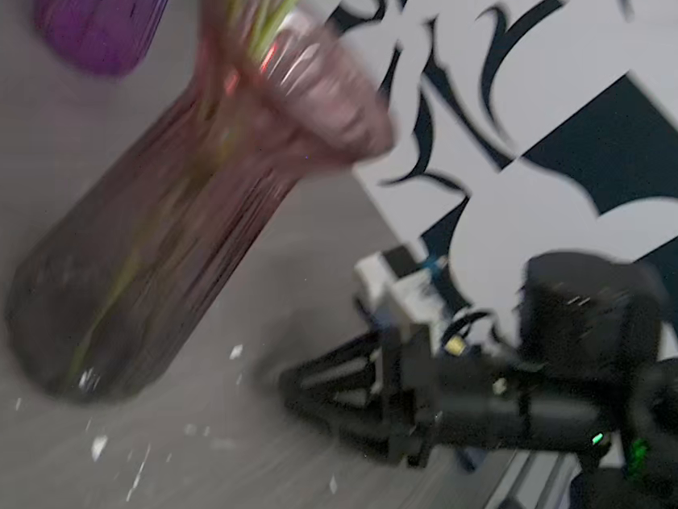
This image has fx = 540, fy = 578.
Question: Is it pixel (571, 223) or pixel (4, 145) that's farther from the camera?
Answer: pixel (571, 223)

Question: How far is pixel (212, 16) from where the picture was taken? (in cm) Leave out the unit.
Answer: 19.2

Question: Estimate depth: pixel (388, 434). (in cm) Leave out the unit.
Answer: 37.1

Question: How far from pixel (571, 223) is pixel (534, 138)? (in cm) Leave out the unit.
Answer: 10.5

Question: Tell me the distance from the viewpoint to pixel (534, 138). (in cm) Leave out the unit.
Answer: 72.4

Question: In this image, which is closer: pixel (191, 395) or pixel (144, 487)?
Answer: pixel (144, 487)

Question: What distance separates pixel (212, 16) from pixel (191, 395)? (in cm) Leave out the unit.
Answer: 24.0

